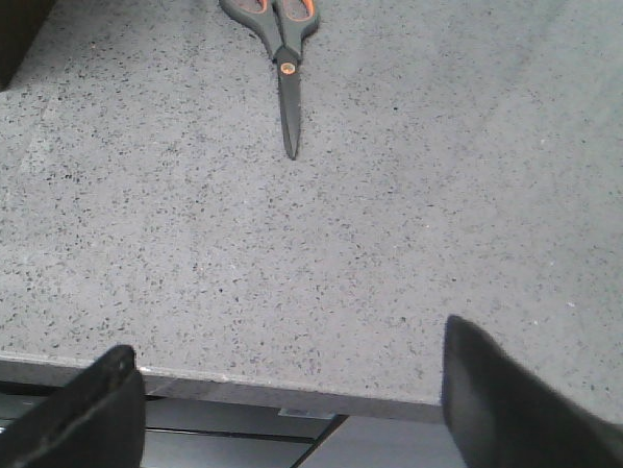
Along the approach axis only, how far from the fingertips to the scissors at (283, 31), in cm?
33.2
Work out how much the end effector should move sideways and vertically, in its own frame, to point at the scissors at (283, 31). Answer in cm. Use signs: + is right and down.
-0.7, -8.0
